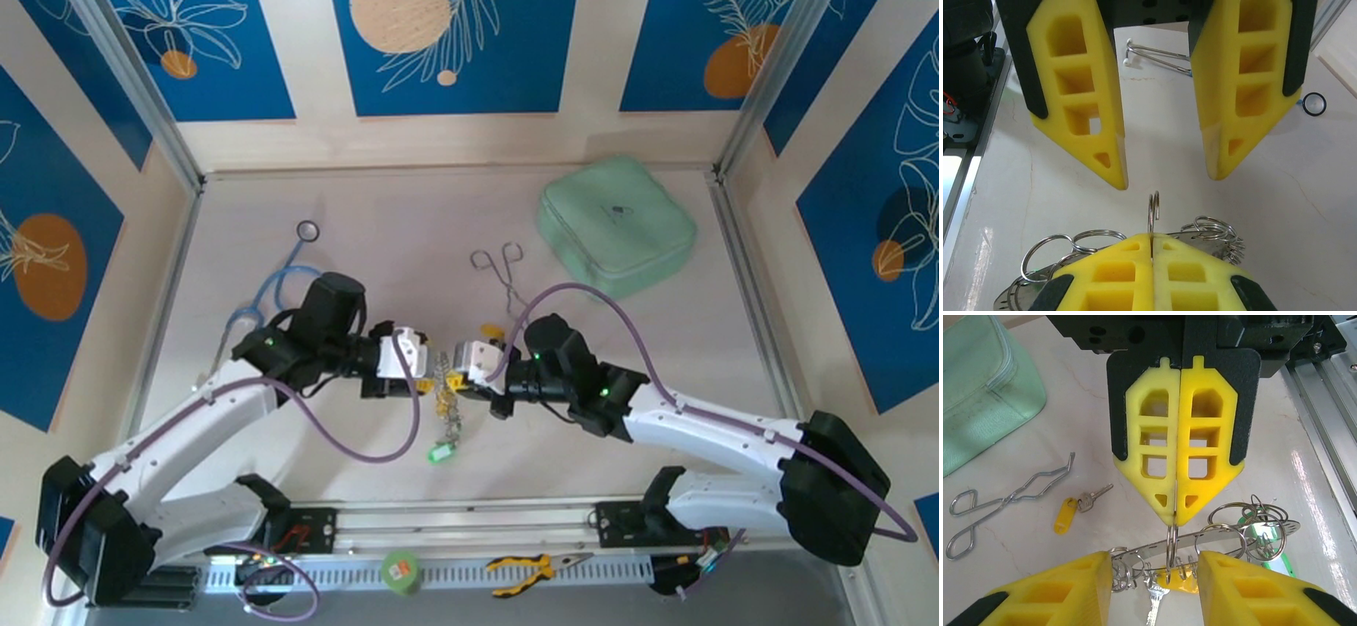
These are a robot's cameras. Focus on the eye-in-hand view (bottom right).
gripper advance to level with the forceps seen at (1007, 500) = 24 cm
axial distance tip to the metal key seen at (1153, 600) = 10 cm
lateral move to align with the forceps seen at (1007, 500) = 21 cm left
